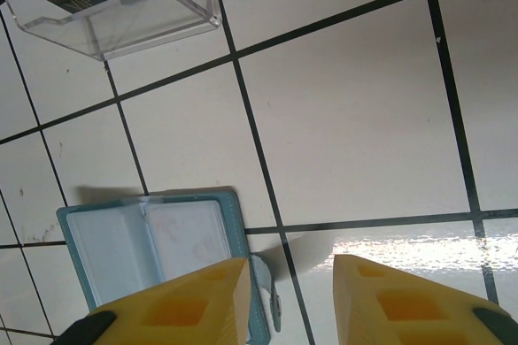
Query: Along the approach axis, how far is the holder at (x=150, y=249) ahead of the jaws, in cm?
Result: about 11.6 cm
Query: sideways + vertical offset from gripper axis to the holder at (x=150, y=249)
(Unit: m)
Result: 0.094 m left, 0.099 m down
